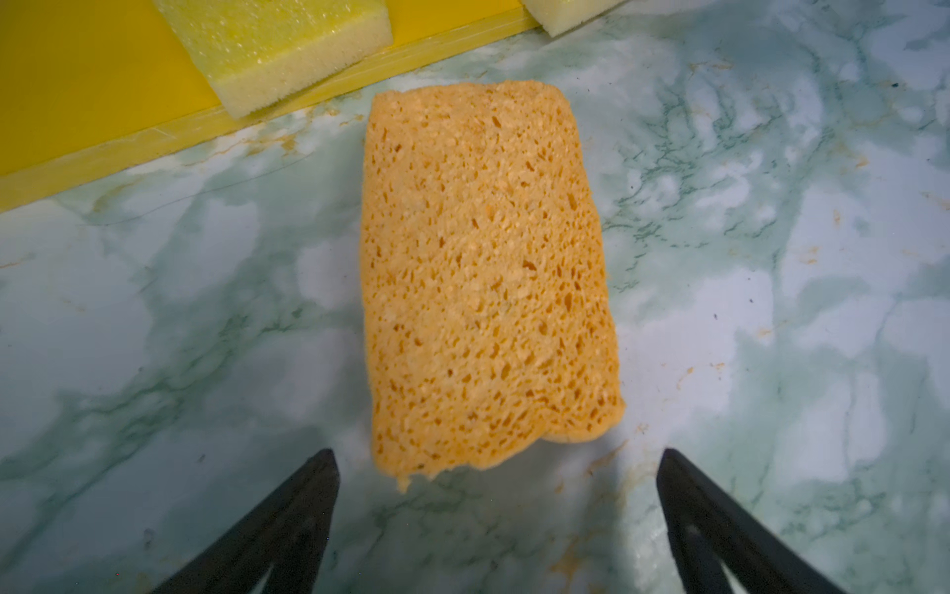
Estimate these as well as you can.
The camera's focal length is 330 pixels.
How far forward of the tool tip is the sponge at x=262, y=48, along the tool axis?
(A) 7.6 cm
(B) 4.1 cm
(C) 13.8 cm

A

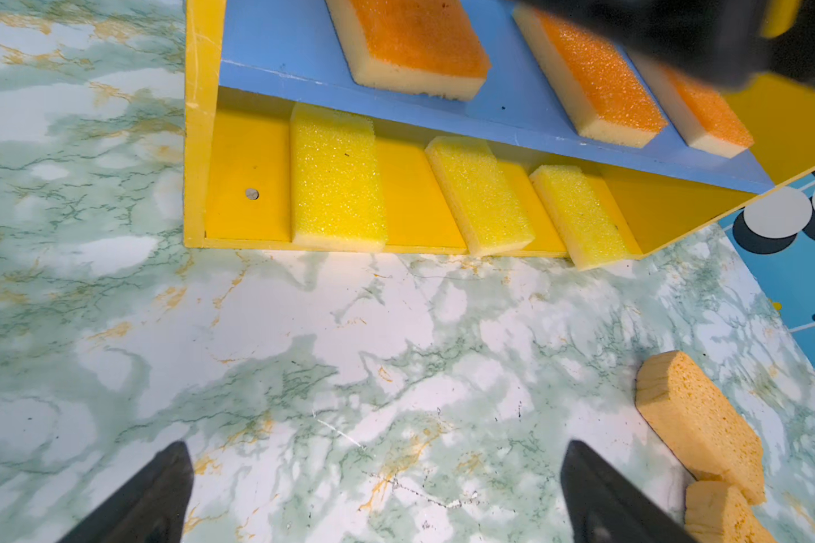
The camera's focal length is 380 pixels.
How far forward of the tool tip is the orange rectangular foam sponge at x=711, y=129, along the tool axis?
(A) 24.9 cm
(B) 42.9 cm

A

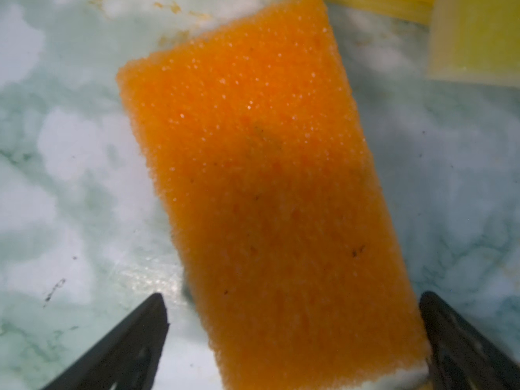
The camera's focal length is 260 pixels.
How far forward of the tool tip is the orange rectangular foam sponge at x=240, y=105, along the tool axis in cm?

1.8 cm

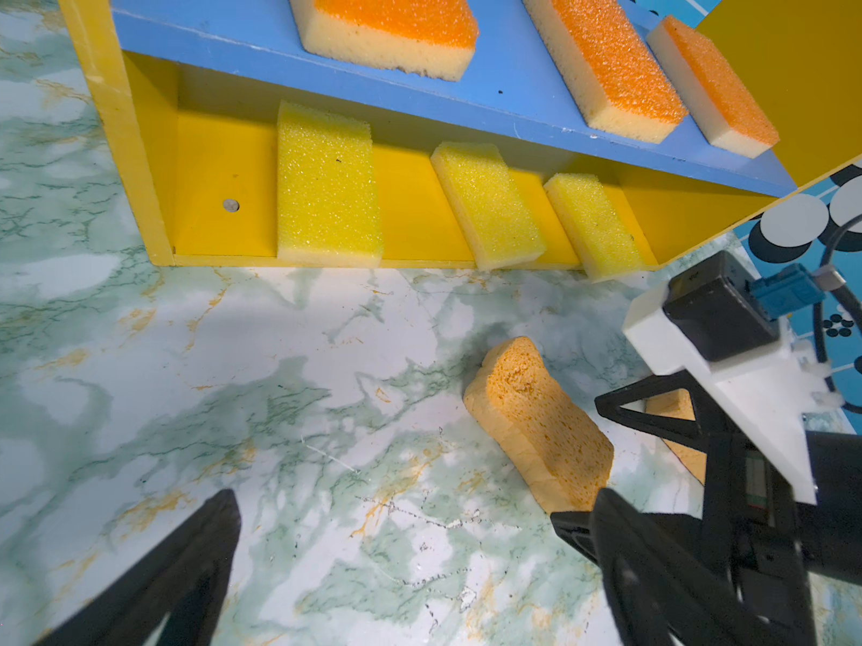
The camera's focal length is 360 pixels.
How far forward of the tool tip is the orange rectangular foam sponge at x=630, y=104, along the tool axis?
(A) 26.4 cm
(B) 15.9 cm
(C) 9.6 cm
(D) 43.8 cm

B

